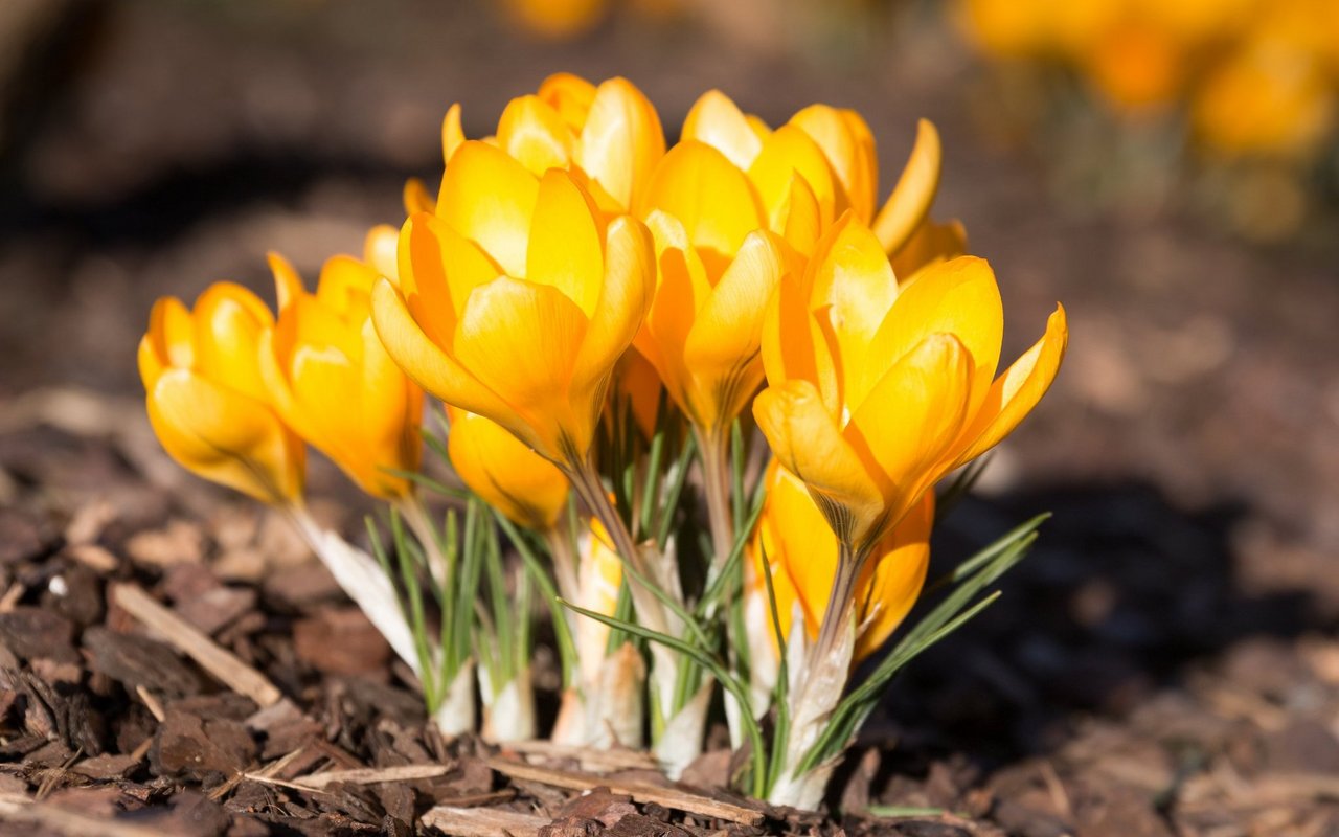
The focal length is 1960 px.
Query: width of the flower cluster at (630, 416)?
Result: Side to side, the width of the flower cluster at (630, 416) is about 4.5 in.
Query: how long the wood chip at (632, 790) in real life
Result: Measured along its longest side, the wood chip at (632, 790) is about 1.6 in.
Query: I need the width of the yellow crocus flower at (890, 379).
Result: The estimated width of the yellow crocus flower at (890, 379) is 1.4 in.
